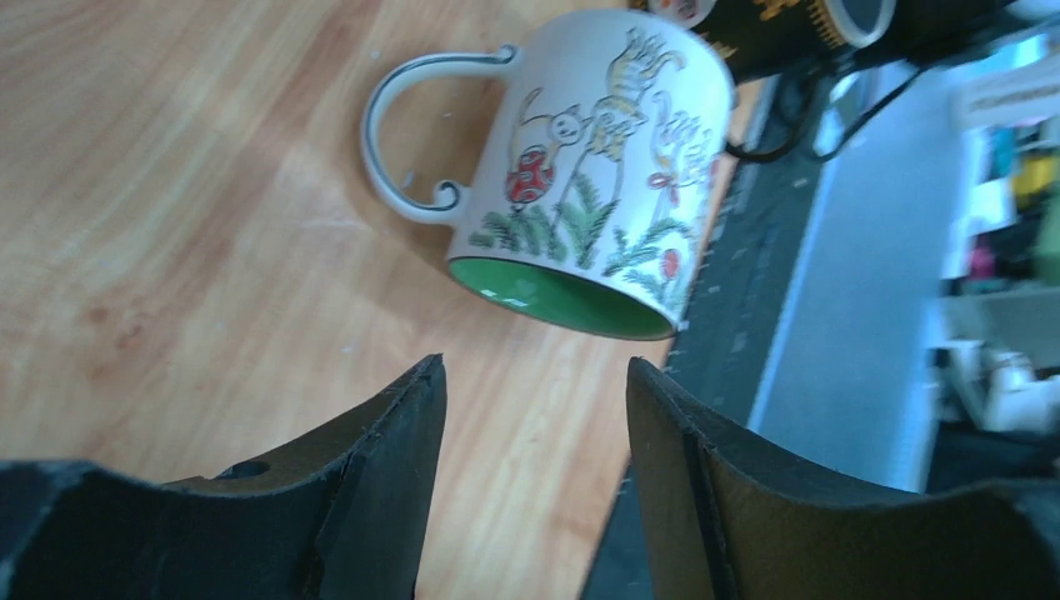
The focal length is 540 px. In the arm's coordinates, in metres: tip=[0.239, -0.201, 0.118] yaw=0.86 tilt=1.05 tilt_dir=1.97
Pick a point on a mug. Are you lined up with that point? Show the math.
Mug: pixel (579, 213)
Where the gripper would land if it went straight down: (377, 342)
Gap right in the picture ≈ 0.036 m
Gap up in the picture ≈ 0.049 m
Picture right, in the arm's axes = (cos(yaw), sin(yaw)) = (cos(0.86), sin(0.86)) = (0.652, 0.758)
Picture up, in the arm's axes = (-sin(yaw), cos(yaw)) = (-0.758, 0.652)
Move = gap right × picture right + gap up × picture up = 0.036 × (0.652, 0.758) + 0.049 × (-0.758, 0.652) = (-0.014, 0.059) m
Goal = tip + move = (0.239, -0.201) + (-0.014, 0.059) = (0.225, -0.142) m
Length of the move = √((-0.014)² + 0.059²) = 0.061 m
Lined up (within 0.02 m)? 0.061 ≥ 0.02, so no
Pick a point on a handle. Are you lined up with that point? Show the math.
Handle: pixel (435, 65)
Where the gripper would land if it went straight down: (377, 342)
Gap right in the picture ≈ 0.016 m
Gap up in the picture ≈ 0.119 m
Picture right, in the arm's axes = (cos(yaw), sin(yaw)) = (cos(0.86), sin(0.86)) = (0.652, 0.758)
Picture up, in the arm's axes = (-sin(yaw), cos(yaw)) = (-0.758, 0.652)
Move = gap right × picture right + gap up × picture up = 0.016 × (0.652, 0.758) + 0.119 × (-0.758, 0.652) = (-0.080, 0.090) m
Goal = tip + move = (0.239, -0.201) + (-0.080, 0.090) = (0.159, -0.111) m
Length of the move = √((-0.080)² + 0.090²) = 0.120 m
Lined up (within 0.02 m)? 0.120 ≥ 0.02, so no
